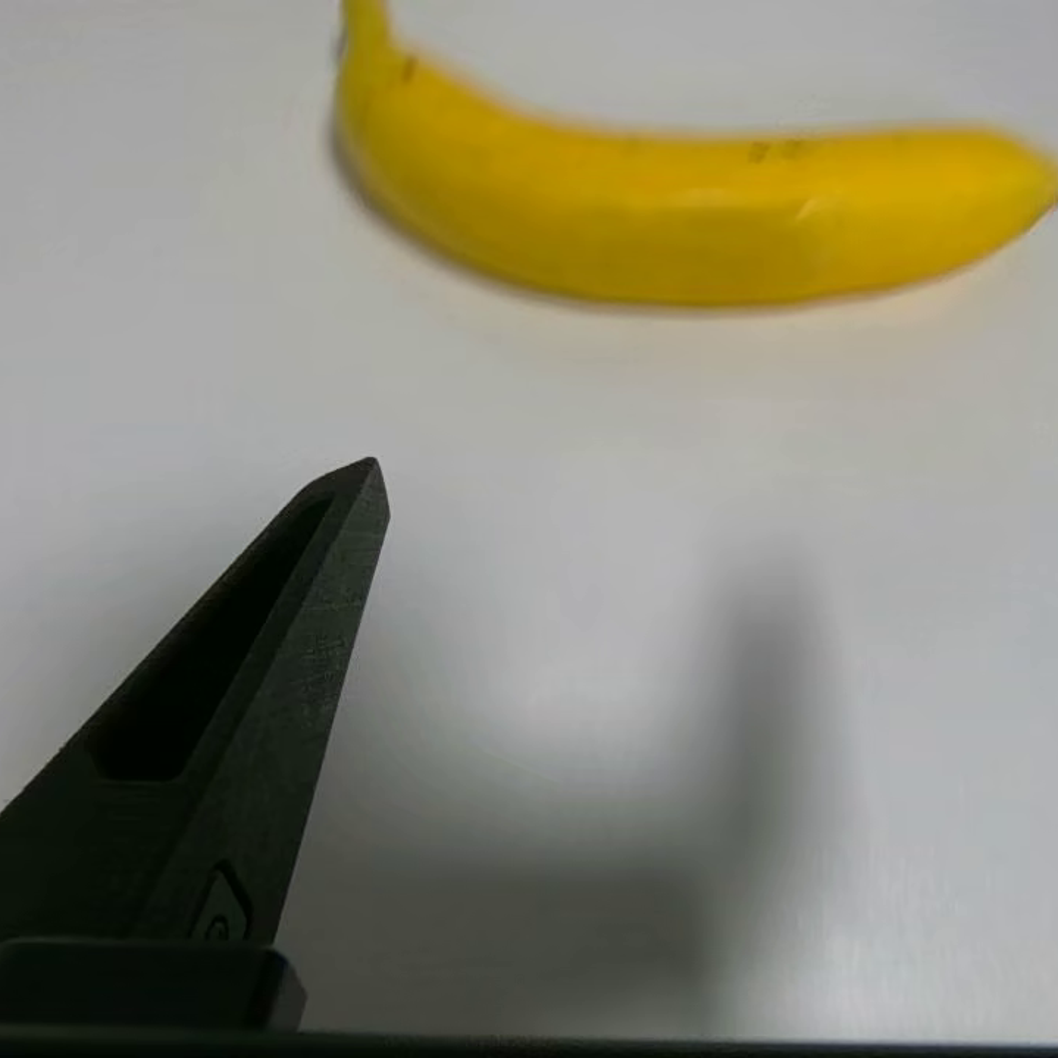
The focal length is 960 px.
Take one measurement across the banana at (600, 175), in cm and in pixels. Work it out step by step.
True span ~ 16.5 cm
Edges: (336, 119), (982, 256)
Apparent span = sqrt((982 - 336)**2 + (256 - 119)**2) = 660 px
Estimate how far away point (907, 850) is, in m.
0.199
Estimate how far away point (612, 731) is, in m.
0.198
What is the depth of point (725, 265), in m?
0.226
